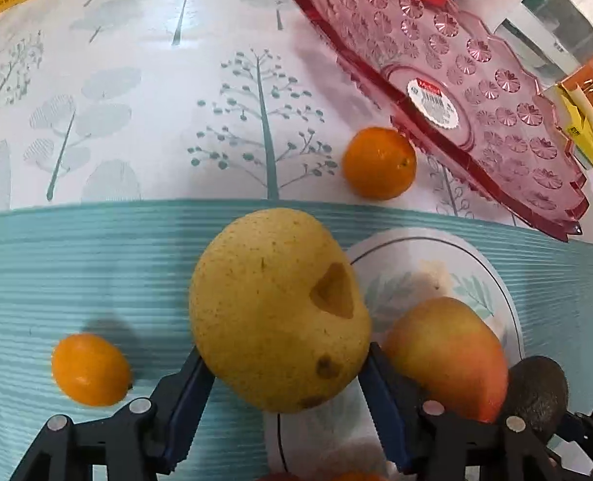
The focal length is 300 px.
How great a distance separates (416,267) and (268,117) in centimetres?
12.6

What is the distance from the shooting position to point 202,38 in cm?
18.3

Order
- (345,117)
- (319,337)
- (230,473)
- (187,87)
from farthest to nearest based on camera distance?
(345,117), (187,87), (230,473), (319,337)

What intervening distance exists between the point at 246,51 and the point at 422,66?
0.165m

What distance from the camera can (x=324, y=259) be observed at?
0.085 metres

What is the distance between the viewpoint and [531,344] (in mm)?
181

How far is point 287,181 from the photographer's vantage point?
16.1 cm

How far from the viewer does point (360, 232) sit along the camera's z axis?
0.533ft

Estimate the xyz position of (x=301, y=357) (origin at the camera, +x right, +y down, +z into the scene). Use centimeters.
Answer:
(0.2, 3.1, 7.5)

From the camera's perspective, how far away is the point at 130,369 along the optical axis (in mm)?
112

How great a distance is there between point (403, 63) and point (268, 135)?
165 mm

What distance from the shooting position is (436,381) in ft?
0.299

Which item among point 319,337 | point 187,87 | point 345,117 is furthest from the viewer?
point 345,117

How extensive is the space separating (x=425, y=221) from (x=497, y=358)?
0.104 meters

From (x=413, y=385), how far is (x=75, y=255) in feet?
0.518

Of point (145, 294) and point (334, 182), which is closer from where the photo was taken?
point (145, 294)

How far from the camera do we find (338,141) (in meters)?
0.179

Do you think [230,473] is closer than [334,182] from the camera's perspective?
Yes

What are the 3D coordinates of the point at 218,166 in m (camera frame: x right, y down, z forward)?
(-0.041, -0.040, 0.153)

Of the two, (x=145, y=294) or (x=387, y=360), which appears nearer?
(x=387, y=360)

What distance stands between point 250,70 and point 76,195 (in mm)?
136

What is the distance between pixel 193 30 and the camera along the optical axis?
0.184m

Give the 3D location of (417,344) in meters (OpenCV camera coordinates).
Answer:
(0.046, 0.038, 0.101)
